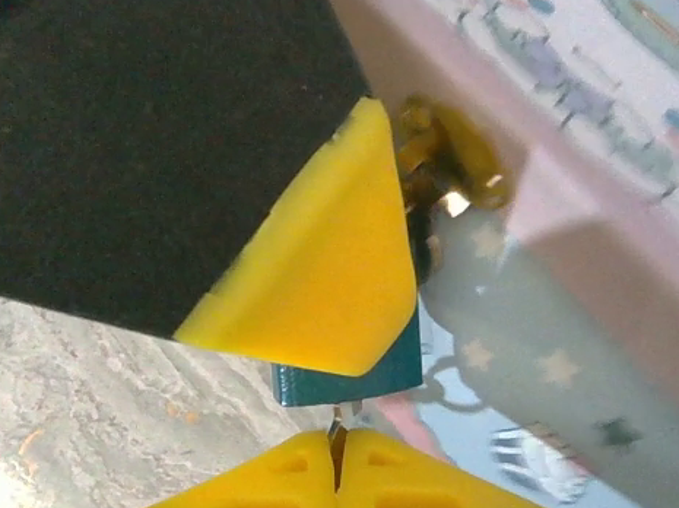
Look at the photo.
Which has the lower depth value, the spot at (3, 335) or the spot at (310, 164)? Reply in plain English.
Of the spot at (3, 335) and the spot at (310, 164), the lower depth value goes to the spot at (310, 164).
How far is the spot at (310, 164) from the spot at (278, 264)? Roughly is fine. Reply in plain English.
The estimated distance from the spot at (278, 264) to the spot at (310, 164) is 12 mm.
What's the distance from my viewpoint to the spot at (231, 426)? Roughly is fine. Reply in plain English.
Seen from the camera, the spot at (231, 426) lies at a depth of 197 mm.
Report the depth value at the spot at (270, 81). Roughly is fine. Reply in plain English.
The distance between the lens and the spot at (270, 81) is 61 mm.
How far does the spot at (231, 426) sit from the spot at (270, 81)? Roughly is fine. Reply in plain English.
The distance of the spot at (270, 81) from the spot at (231, 426) is about 160 mm.
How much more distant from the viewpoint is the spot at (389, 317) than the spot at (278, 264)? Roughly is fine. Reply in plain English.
The front-to-back separation from the spot at (278, 264) back to the spot at (389, 317) is 23 mm.
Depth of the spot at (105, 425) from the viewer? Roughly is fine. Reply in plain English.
The image puts the spot at (105, 425) at a depth of 196 mm.
